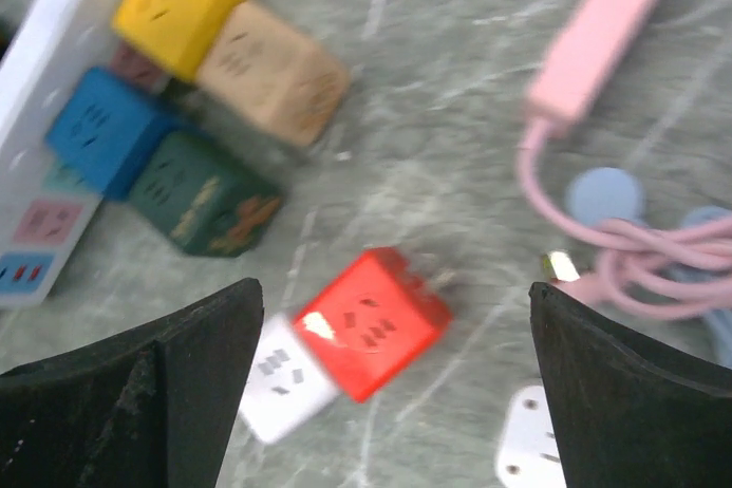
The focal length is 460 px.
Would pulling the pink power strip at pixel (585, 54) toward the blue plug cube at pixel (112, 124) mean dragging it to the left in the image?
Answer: Yes
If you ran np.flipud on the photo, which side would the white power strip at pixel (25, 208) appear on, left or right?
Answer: Left
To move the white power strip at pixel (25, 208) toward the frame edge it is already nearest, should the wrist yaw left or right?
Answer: Right
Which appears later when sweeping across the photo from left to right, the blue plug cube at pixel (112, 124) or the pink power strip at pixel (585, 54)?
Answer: The pink power strip
